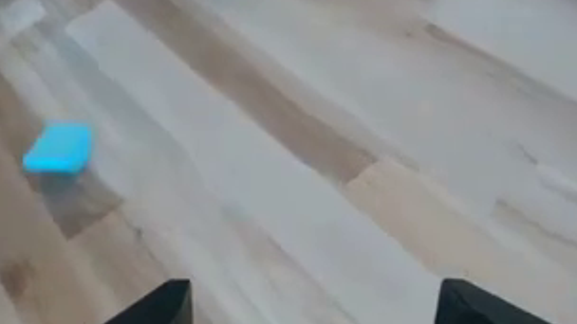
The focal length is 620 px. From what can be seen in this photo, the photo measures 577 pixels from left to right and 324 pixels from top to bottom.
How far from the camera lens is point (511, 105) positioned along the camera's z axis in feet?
1.172

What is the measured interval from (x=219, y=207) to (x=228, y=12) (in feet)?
0.569

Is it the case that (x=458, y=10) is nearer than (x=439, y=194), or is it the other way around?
(x=439, y=194)

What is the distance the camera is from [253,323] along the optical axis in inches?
11.75

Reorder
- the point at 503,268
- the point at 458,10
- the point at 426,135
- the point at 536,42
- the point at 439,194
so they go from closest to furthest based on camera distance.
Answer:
the point at 503,268
the point at 439,194
the point at 426,135
the point at 536,42
the point at 458,10

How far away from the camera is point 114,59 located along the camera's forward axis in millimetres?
444

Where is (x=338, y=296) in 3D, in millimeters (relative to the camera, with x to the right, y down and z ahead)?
(24, 66, 300)

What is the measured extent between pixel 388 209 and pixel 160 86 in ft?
0.600

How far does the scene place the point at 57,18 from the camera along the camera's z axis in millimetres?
489

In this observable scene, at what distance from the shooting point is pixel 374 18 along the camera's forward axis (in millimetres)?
424

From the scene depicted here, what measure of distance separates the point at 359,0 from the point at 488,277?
0.736 ft

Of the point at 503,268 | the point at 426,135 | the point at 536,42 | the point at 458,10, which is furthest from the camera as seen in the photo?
the point at 458,10

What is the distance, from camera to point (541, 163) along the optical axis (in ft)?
1.080

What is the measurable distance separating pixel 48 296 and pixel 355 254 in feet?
0.551

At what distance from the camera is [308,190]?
0.343 meters

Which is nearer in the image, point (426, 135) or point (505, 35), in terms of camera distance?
point (426, 135)

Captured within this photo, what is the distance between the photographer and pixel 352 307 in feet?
0.969

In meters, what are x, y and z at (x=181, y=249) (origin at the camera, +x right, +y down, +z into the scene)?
(-0.059, 0.048, 0.333)

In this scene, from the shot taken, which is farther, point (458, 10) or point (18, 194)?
point (458, 10)

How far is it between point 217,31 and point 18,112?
0.497 feet

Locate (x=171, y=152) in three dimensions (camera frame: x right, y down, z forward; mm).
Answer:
(-72, -5, 379)

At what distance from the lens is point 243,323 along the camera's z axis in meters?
0.299

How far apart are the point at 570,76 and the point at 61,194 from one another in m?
0.308
